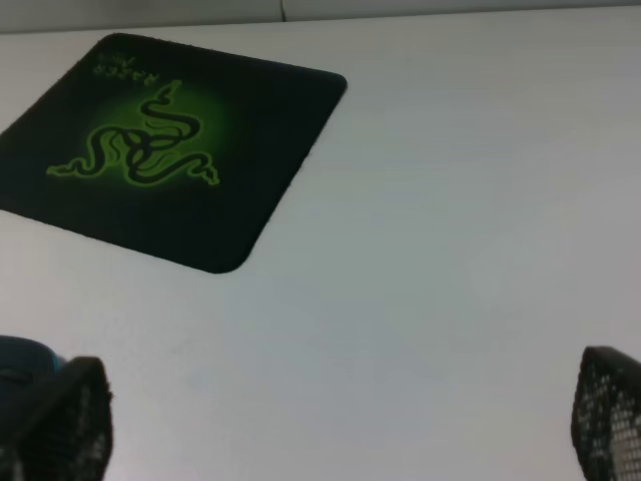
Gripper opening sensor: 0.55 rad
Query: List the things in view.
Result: Mouse pad, dark bluish object, gripper fingers
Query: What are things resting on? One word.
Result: Table
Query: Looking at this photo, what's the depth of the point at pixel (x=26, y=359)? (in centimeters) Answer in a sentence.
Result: The point at pixel (x=26, y=359) sits 39.0 cm from the camera.
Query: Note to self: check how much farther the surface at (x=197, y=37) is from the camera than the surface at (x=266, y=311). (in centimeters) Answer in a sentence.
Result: The depth of the surface at (x=197, y=37) exceeds that of the surface at (x=266, y=311) by 20.7 cm.
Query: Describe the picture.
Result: A black mouse pad with a green snake logo lies on a white surface, with a dark object partly visible at the left and dark gripper fingers at the lower edges.
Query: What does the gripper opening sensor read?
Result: 0.55 rad
